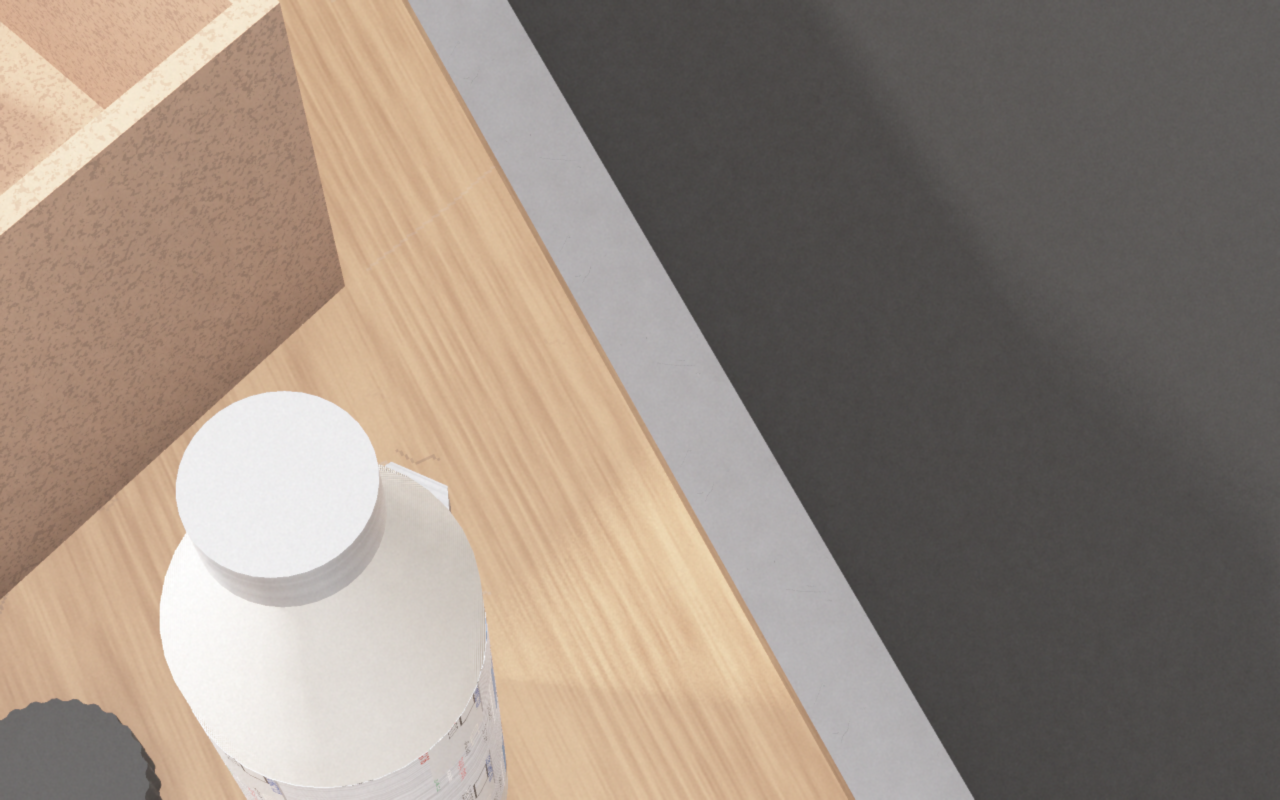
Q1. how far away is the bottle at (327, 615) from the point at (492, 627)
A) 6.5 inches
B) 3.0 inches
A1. A)

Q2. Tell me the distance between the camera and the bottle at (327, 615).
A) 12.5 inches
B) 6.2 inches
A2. A)

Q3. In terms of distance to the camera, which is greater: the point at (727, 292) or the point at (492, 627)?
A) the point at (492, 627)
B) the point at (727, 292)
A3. B)

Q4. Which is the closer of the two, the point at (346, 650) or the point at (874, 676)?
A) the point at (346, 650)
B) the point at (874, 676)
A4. A)

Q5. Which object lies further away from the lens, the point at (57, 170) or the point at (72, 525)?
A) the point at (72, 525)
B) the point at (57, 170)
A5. A)

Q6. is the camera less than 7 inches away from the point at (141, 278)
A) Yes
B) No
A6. B)

